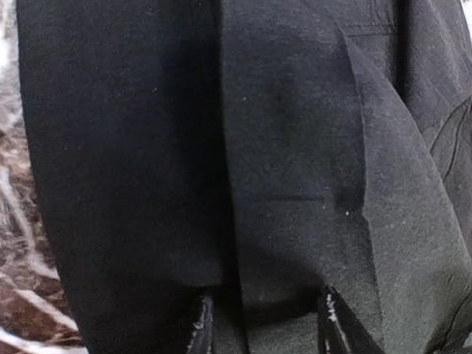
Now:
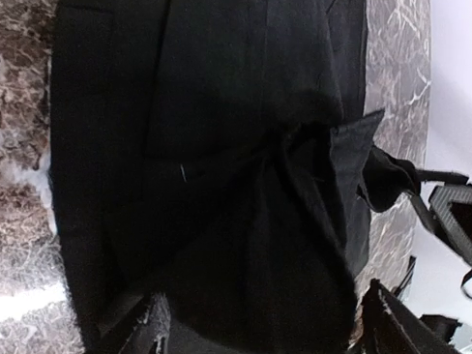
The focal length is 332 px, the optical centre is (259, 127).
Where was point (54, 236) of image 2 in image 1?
out of view
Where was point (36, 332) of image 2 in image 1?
out of view
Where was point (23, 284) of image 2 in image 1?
out of view
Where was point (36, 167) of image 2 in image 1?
out of view
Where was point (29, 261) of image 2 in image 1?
out of view
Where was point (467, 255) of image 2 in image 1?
out of view
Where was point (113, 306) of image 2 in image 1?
out of view
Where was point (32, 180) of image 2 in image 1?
out of view
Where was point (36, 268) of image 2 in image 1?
out of view
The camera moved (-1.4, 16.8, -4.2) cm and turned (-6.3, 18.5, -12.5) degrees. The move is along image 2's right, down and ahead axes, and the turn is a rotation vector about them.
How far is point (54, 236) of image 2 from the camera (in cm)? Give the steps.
Match in image 1: out of view, so can't triangulate
Depth ≈ 11.4 cm
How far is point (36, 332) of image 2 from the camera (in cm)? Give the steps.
Match in image 1: out of view, so can't triangulate
Depth ≈ 10.5 cm
